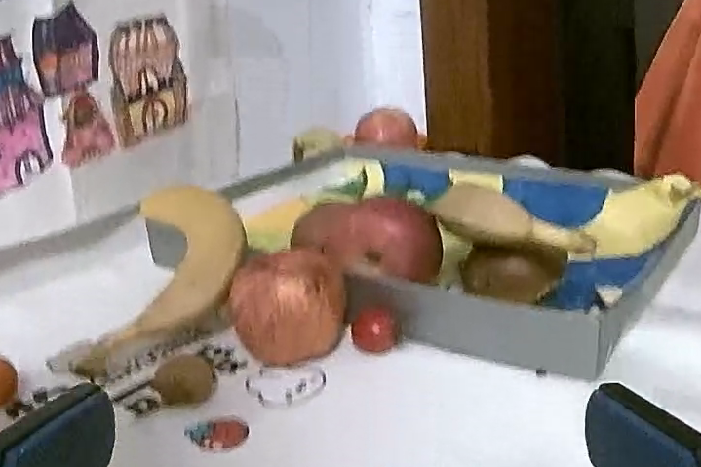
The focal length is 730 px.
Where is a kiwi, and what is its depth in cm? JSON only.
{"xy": [517, 275], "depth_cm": 40.1}
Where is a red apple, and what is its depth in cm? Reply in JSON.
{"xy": [387, 235], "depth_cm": 41.1}
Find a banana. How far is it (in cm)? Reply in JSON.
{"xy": [208, 222], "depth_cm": 45.0}
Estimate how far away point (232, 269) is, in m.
0.417
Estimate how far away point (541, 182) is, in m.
0.604
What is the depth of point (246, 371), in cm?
38.9
